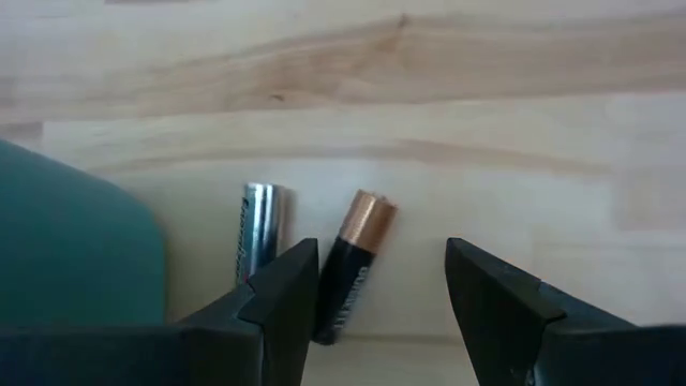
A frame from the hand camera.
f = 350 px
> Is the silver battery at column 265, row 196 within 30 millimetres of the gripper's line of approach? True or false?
false
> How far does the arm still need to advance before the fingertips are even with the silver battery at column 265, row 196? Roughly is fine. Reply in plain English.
Measured along the approach axis, the fingertips are short of the silver battery at column 265, row 196 by 1 centimetre.
